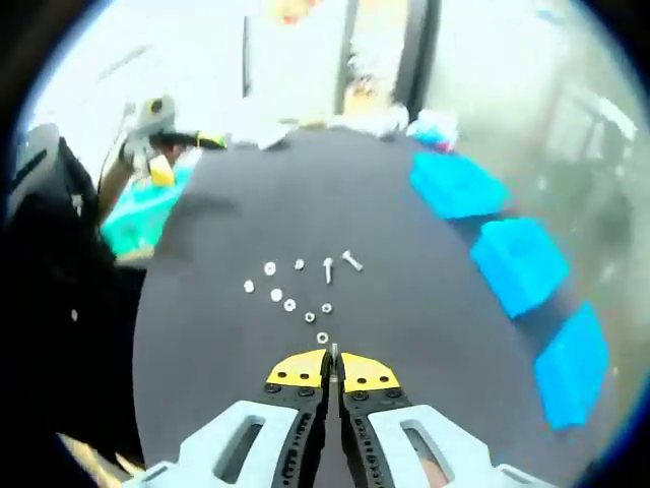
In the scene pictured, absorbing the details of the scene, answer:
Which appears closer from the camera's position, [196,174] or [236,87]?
[196,174]

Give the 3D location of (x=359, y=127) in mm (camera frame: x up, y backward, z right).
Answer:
(339, -522, 64)

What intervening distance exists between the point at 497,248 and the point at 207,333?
322 mm

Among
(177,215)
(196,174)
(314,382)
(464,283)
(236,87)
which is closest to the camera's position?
(314,382)

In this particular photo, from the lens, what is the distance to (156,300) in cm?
17.3

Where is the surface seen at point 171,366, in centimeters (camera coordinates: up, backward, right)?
(-10.6, -13.3, -15.1)

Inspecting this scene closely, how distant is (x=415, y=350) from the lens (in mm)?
170

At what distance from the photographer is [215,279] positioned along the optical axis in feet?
0.662

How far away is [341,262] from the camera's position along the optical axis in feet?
0.752

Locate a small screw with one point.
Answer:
(333,351)

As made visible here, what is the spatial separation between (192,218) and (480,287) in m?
0.398

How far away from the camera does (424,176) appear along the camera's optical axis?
317 mm

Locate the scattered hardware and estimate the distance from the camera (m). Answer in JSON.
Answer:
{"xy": [290, 305], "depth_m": 0.192}

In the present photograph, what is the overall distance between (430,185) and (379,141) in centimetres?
24.8

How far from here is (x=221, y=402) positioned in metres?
0.124

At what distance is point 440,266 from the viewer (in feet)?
0.772

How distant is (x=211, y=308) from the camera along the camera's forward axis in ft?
0.588

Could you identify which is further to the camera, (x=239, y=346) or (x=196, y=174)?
(x=196, y=174)

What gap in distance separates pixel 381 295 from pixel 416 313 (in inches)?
1.59
